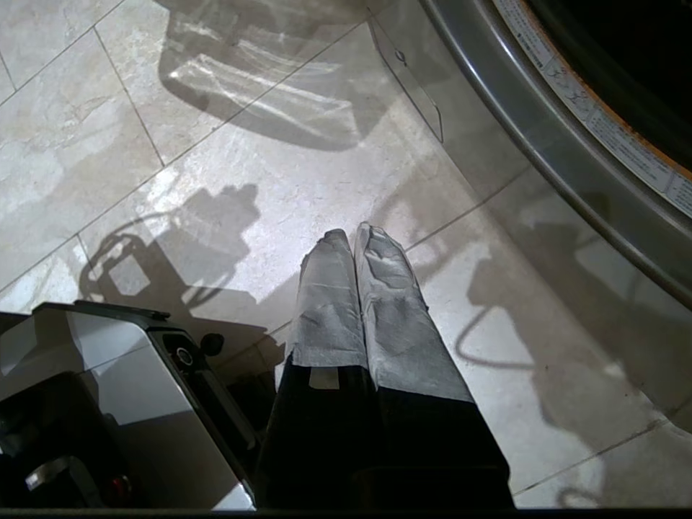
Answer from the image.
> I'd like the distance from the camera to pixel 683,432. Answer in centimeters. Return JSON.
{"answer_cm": 55.6}
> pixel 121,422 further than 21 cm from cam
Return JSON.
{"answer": true}
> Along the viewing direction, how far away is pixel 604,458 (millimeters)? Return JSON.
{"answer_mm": 570}
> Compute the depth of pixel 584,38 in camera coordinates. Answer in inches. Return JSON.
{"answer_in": 10.9}
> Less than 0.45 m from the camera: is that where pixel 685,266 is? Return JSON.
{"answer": true}
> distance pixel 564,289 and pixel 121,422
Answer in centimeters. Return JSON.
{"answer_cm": 50.3}
